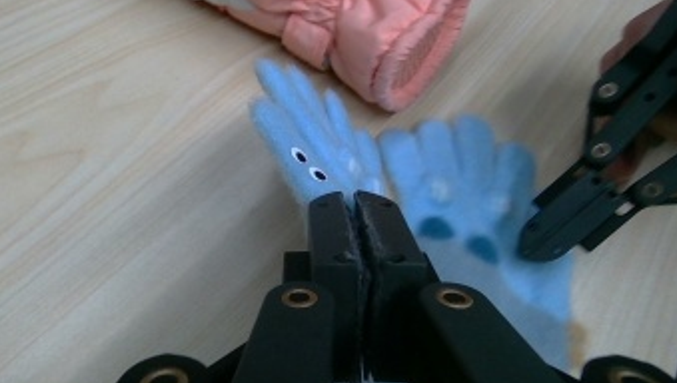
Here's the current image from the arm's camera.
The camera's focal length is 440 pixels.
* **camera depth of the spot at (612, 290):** 19.5 cm
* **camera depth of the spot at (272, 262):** 16.3 cm
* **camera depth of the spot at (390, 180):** 18.7 cm
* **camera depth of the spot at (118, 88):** 18.2 cm
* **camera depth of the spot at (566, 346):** 17.3 cm
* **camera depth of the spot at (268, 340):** 5.9 cm
